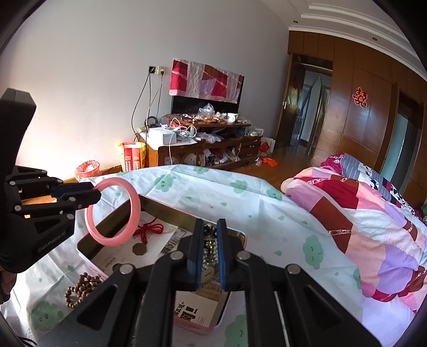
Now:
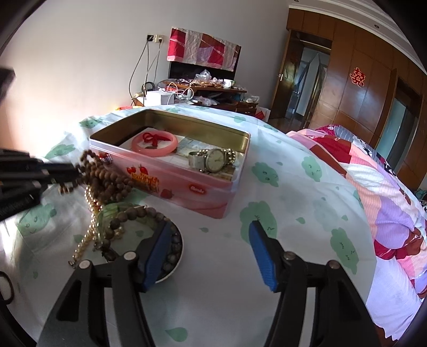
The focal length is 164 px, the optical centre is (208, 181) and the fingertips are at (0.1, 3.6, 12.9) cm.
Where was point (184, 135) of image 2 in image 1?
[176, 224]
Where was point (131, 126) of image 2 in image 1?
[120, 213]
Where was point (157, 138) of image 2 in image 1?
[146, 229]
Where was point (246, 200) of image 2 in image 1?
[234, 313]
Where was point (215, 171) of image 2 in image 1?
[206, 282]
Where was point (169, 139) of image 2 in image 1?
[159, 232]
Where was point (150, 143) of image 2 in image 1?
[139, 237]
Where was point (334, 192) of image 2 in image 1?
[332, 280]
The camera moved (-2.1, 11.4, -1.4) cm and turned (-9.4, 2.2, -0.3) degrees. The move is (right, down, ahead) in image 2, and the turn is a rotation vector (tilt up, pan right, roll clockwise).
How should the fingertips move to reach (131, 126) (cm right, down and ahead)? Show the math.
Match in image 1: (120, 213)
Lens distortion: too large to triangulate
Estimated depth ≈ 25.1 cm
Right of the camera ≈ -13.2 cm
Down from the camera ≈ -9.6 cm
From the fingertips = (right, down, depth) - fingertips = (-13.2, -9.6, 25.1) - (0.1, 3.6, 12.9) = (-13.3, -13.2, 12.2) cm
Would closing now pinch that exact spot? no
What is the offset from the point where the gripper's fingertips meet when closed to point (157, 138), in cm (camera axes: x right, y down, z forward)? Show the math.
Match in image 1: (146, 229)
Lens distortion: too large to triangulate
Estimated depth ≈ 27.1 cm
Right of the camera ≈ -9.0 cm
Down from the camera ≈ -7.5 cm
From the fingertips = (right, down, depth) - fingertips = (-9.0, -7.5, 27.1) - (0.1, 3.6, 12.9) = (-9.1, -11.1, 14.2) cm
Would closing now pinch that exact spot? no
